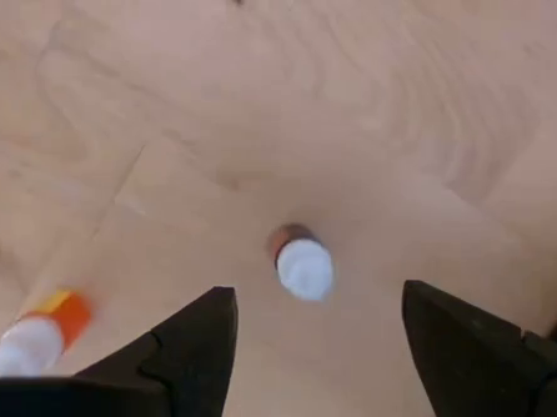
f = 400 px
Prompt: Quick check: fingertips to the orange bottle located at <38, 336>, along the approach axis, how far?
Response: 0.5 inches

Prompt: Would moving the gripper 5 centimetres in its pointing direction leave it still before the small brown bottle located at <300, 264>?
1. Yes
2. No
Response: 2.

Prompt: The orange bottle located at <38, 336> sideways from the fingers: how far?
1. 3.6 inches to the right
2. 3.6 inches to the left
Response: 2.

